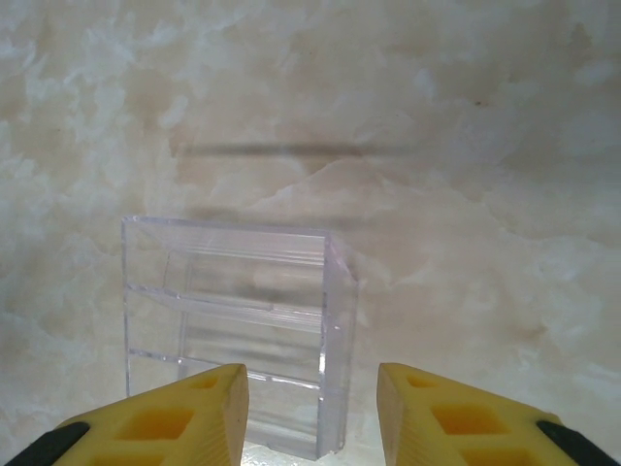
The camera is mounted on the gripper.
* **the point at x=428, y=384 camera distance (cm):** 8
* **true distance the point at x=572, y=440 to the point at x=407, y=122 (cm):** 18
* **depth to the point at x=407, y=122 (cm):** 21
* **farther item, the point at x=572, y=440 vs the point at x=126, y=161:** point at x=126, y=161
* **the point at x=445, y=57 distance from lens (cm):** 20
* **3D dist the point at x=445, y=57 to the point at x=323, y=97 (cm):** 7
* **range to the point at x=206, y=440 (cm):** 6
